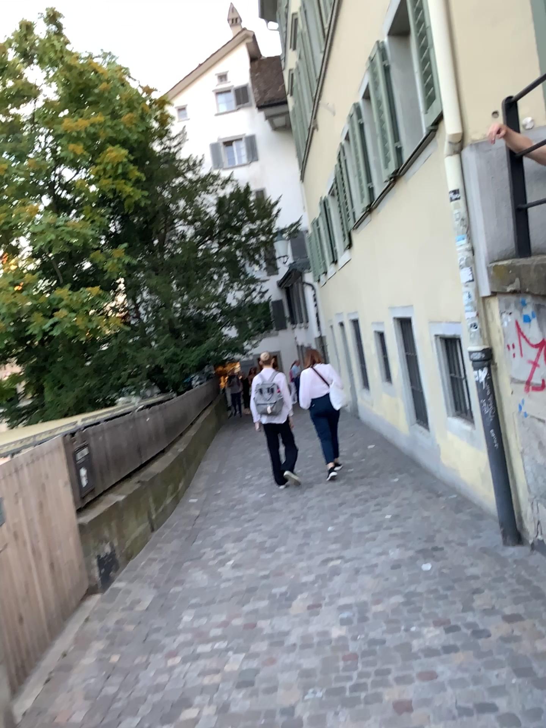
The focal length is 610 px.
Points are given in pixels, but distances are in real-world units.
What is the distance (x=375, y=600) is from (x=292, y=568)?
0.92 meters

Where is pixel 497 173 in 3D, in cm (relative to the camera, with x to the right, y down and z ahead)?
(143, -116, 383)

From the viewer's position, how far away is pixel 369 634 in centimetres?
323

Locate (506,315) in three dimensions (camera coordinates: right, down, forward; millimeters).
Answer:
(1527, -263, 3941)

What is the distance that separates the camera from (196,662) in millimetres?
3289

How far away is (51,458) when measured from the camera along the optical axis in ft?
13.7

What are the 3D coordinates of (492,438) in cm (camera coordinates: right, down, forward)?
(152, 57, 419)

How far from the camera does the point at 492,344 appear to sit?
4.07 m

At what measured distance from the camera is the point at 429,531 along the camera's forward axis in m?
4.70

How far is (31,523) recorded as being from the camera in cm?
368

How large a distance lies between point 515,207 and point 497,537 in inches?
88.5

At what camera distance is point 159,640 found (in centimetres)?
366

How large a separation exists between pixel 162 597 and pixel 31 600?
1.06 m

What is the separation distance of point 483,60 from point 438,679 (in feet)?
11.6

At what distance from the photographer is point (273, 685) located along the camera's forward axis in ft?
9.55

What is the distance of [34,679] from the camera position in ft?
11.0

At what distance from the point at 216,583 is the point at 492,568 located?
6.29 ft
